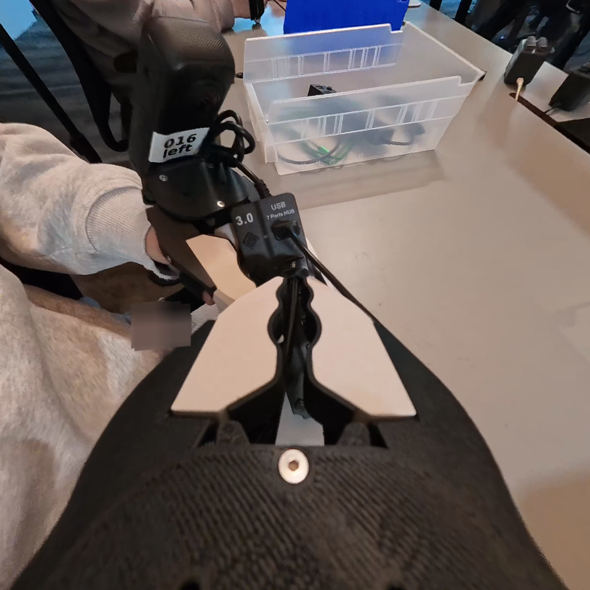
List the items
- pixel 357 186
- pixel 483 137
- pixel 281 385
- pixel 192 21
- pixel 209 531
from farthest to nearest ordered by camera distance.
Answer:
pixel 483 137 > pixel 357 186 > pixel 192 21 > pixel 281 385 > pixel 209 531

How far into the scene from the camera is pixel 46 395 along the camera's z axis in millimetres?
174

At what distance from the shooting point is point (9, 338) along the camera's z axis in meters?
0.174

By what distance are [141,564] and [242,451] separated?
0.068ft

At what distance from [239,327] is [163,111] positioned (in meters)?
0.129

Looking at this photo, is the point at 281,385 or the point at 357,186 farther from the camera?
the point at 357,186

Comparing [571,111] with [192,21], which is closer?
[192,21]

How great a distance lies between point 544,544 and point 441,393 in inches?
8.86

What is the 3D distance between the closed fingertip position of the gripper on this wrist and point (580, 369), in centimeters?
29.3

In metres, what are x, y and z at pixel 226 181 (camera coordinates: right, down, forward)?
(-0.054, -0.088, 0.193)

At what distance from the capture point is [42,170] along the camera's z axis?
0.235 metres

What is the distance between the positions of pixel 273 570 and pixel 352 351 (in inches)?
2.20

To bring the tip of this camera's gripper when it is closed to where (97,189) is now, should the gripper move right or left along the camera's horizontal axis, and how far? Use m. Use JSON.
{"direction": "left", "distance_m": 0.185}

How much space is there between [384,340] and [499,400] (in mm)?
215

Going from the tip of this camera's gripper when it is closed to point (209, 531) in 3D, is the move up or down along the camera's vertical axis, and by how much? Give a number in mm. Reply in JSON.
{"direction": "down", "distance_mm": 47}

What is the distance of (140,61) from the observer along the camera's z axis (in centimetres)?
12.3

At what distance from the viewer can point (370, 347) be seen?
85 millimetres

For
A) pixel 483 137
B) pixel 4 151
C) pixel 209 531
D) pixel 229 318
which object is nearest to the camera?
pixel 209 531

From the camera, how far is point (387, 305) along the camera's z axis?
0.883ft

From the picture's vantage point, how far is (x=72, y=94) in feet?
6.833

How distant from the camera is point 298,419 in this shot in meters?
0.215

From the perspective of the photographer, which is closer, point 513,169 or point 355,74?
point 513,169

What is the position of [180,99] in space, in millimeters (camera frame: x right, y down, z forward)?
(-60, -104, 131)

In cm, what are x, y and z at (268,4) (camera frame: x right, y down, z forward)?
(-9.2, -100.5, 85.6)

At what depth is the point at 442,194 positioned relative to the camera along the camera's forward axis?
35.6cm

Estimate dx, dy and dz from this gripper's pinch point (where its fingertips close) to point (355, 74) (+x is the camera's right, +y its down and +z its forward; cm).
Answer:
(11.0, -39.5, 30.5)

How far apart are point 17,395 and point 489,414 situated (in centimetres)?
35.5
